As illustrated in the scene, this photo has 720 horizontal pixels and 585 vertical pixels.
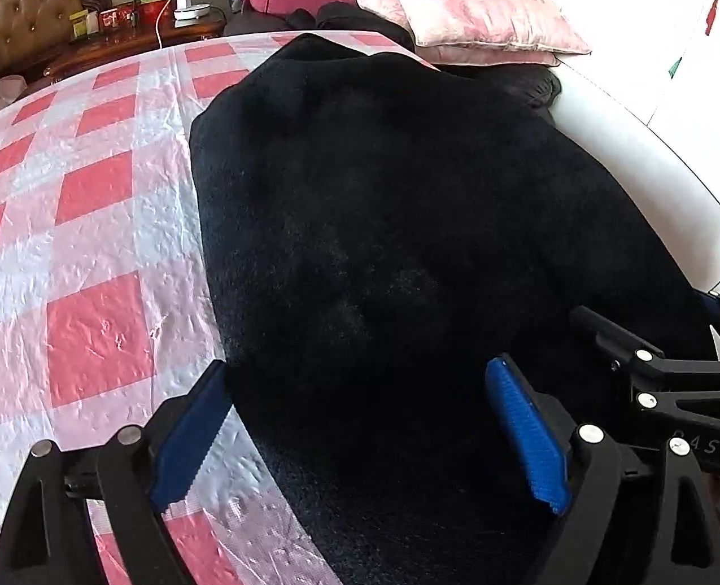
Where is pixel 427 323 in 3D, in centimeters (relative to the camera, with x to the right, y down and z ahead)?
(2.2, 1.0, 11.1)

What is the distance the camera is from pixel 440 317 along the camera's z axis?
11.4 centimetres

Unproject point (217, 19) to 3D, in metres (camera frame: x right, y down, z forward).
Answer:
(-0.445, -0.831, 0.754)

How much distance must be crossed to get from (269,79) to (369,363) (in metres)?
0.131

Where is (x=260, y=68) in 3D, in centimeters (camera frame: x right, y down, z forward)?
(-5.0, -11.0, 14.1)

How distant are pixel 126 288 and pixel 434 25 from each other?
29.52 inches

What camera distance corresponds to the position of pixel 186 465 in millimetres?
73

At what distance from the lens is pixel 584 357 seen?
0.406 feet

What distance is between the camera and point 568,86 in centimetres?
73.7

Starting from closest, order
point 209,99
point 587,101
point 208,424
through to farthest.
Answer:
1. point 208,424
2. point 209,99
3. point 587,101

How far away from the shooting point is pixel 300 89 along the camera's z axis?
136 mm

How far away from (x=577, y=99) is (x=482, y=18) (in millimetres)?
393

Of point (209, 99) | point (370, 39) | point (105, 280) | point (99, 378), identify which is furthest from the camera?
point (370, 39)

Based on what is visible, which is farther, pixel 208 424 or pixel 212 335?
pixel 212 335

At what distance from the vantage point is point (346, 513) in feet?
0.271

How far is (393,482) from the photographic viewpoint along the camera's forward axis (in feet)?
0.287

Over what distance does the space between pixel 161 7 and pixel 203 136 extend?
118.4cm

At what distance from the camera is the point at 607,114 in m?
0.663

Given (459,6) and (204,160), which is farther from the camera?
(459,6)

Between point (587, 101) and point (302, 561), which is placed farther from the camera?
point (587, 101)

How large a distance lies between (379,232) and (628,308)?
0.129 m

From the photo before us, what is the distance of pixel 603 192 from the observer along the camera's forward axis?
0.164 m

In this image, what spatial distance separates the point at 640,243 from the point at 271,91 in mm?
210
